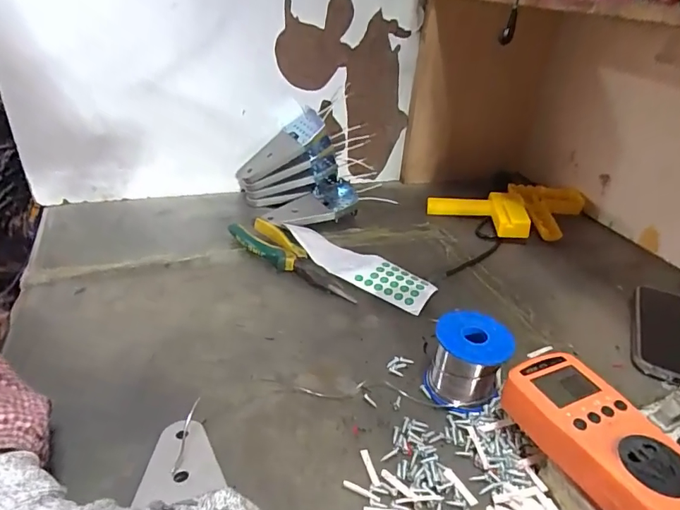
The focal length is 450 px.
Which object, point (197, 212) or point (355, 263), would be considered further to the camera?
point (197, 212)

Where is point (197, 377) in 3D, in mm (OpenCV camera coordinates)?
(-119, 103, 384)

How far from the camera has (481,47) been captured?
28.56 inches

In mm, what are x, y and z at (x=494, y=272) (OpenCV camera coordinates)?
(194, 22, 555)

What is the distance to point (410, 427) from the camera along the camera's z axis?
0.350m

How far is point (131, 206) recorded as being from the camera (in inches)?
25.24

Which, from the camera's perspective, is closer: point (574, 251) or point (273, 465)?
point (273, 465)

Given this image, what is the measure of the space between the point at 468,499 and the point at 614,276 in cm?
39.9

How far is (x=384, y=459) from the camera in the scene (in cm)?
32.8

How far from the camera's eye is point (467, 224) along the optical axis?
666 mm

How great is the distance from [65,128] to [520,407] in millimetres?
607

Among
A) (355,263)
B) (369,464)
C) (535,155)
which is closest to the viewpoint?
(369,464)

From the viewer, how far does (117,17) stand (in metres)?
0.609

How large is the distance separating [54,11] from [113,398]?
1.738 feet

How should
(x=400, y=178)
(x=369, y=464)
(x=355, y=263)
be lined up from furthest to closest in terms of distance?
(x=400, y=178) → (x=355, y=263) → (x=369, y=464)

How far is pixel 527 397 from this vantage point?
307mm

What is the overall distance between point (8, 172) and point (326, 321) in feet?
1.729

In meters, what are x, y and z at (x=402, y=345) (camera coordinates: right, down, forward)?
(0.061, 0.087, 0.431)

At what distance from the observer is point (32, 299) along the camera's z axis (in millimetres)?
463

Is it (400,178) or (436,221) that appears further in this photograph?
(400,178)

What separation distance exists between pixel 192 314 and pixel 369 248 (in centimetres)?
23.8

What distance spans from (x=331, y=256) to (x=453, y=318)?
20.8cm

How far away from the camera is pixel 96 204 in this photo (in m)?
0.634
